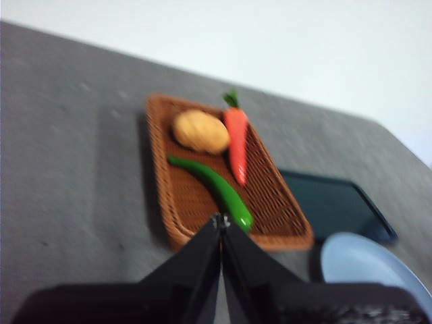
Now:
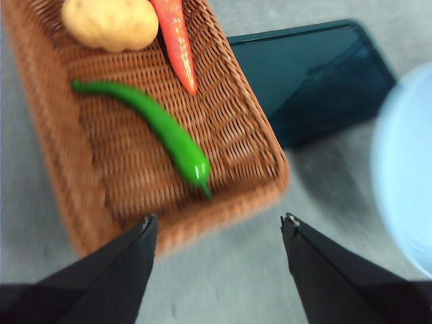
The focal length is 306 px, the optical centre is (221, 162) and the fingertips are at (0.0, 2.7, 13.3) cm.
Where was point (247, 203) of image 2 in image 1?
[282, 241]
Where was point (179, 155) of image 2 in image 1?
[231, 209]
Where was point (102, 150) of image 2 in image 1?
[180, 197]
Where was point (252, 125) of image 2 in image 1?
[286, 204]
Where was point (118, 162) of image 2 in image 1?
[188, 206]
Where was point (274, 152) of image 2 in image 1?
[302, 220]
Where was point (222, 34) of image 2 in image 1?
[268, 154]
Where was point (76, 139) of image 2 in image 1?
[171, 181]
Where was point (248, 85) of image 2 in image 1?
[284, 182]
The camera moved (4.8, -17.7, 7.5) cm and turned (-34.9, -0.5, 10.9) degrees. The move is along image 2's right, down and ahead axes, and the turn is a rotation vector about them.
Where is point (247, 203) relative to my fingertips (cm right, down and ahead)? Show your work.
In image 1: (282, 241)
Lens distortion: small
Without the rotation = (282, 241) rotated by (34.9, 0.5, -10.9) degrees = (283, 35)
Shift in y = 35 - 203 = -168 px
Pixels from centre = 35 - 162 = -127 px
Depth = (focal length * move down - pixels from centre * move ahead) / shift = (306 * (-17.7) - (-127) * 7.5) / (-168) = (-5416.2 - (-952.5)) / (-168) = -4463.7 / (-168) = 26.6 cm
Right of the camera = (x - centre x) * depth / focal length = (247 - 221) * 26.6 / 306 = 2.3 cm
Down from the camera = (y - centre y) * depth / focal length = (203 - 162) * 26.6 / 306 = 3.6 cm
From the fingertips = (right, down, depth) - fingertips = (2.3, 3.6, 26.6) - (0.0, 2.7, 13.3) = (2.3, 0.9, 13.3) cm
Between the fingers? no
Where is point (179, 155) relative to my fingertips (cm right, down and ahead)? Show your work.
In image 1: (231, 209)
Lens distortion: small
Without the rotation = (231, 209) rotated by (34.9, 0.5, -10.9) degrees = (225, 9)
Shift in y = 9 - 155 = -146 px
Pixels from centre = 9 - 162 = -153 px
Depth = (focal length * move down - pixels from centre * move ahead) / shift = (306 * (-17.7) - (-153) * 7.5) / (-146) = (-5416.2 - (-1147.5)) / (-146) = -4268.7 / (-146) = 29.2 cm
Right of the camera = (x - centre x) * depth / focal length = (179 - 221) * 29.2 / 306 = -4.0 cm
Down from the camera = (y - centre y) * depth / focal length = (155 - 162) * 29.2 / 306 = -0.7 cm
From the fingertips = (right, down, depth) - fingertips = (-4.0, -0.7, 29.2) - (0.0, 2.7, 13.3) = (-4.0, -3.4, 15.9) cm
Between the fingers? no
